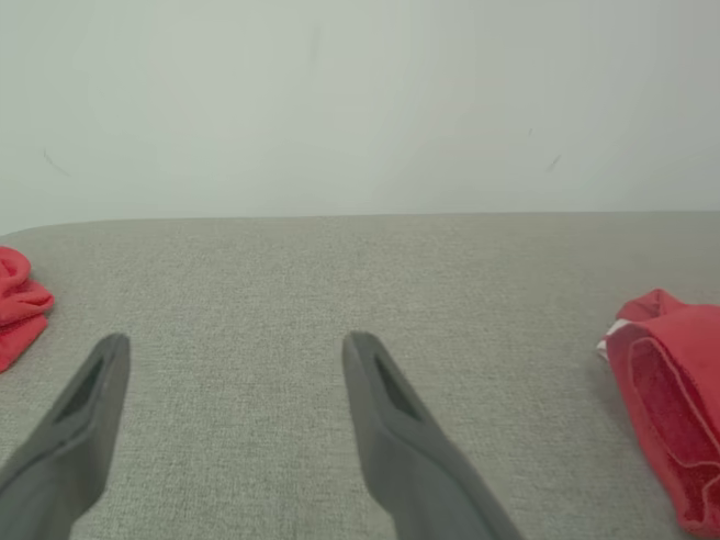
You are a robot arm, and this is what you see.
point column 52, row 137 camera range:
57.9 cm.
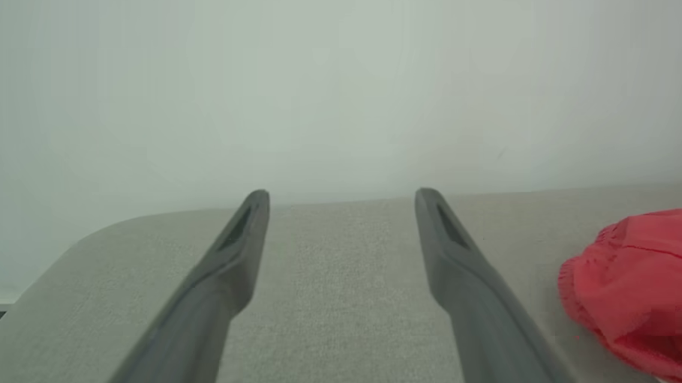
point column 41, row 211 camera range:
61.4 cm.
